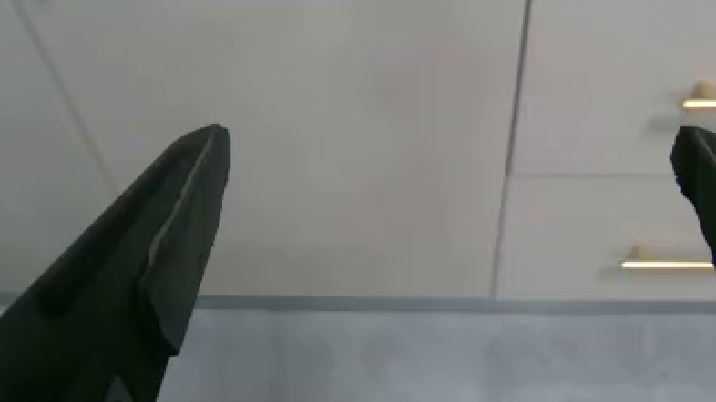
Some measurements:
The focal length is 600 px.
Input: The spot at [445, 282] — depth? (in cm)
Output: 82.8 cm
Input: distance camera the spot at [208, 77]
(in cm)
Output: 55.0 cm
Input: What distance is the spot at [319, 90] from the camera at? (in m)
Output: 0.560 m
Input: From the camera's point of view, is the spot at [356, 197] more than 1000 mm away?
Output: No
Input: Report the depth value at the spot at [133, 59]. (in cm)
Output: 53.5 cm
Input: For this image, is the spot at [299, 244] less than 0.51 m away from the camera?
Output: No
